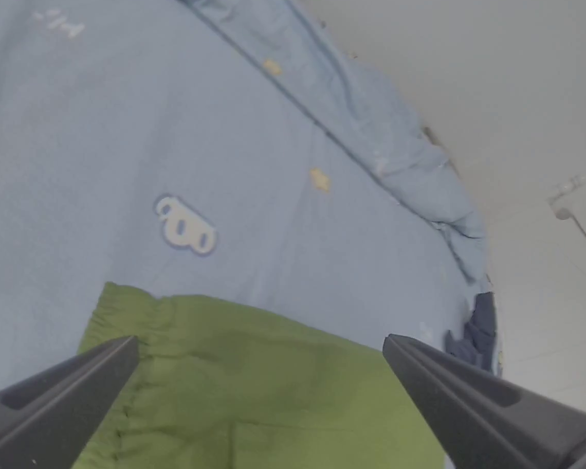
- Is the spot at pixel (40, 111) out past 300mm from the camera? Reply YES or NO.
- NO
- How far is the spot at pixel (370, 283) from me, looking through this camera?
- Approximately 328mm.
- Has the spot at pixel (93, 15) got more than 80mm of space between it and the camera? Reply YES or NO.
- YES
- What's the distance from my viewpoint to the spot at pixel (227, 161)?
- Somewhere near 227mm.
